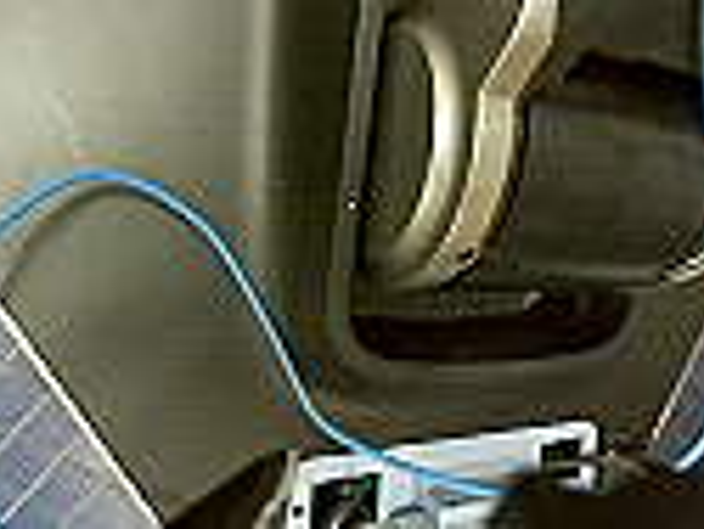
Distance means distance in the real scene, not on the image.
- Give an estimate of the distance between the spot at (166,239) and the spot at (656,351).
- 350 millimetres
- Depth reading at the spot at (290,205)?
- 245 millimetres
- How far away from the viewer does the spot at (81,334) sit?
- 217 millimetres
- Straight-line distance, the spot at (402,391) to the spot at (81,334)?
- 164 millimetres
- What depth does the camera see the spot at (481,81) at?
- 180 millimetres
